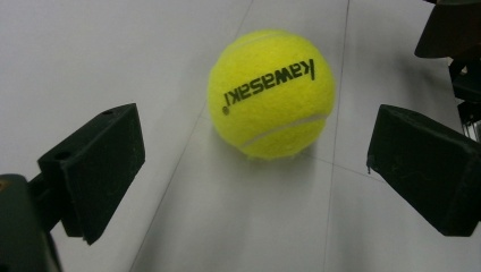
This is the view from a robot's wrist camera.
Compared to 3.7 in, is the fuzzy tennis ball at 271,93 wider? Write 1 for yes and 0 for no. 0
